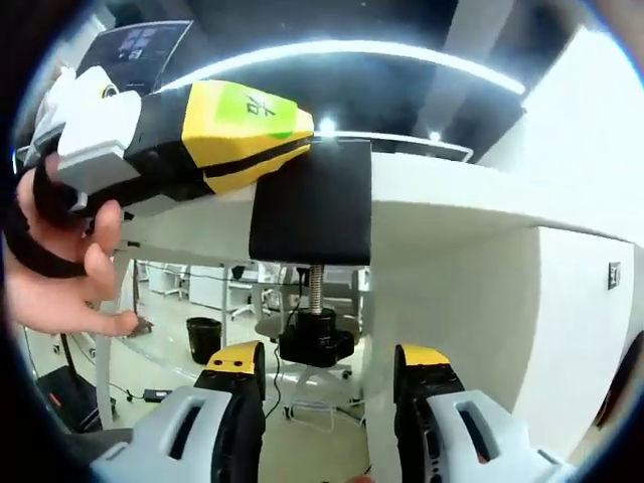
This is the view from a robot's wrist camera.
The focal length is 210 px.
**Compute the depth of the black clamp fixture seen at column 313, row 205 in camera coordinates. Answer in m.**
0.080 m

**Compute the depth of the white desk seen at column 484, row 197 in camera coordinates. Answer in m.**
0.081 m

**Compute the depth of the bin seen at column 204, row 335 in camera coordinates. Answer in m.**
1.030 m

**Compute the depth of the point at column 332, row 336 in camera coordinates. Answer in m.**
0.089 m

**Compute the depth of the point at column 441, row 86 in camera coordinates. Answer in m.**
1.824 m

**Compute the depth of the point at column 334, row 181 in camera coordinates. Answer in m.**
0.081 m

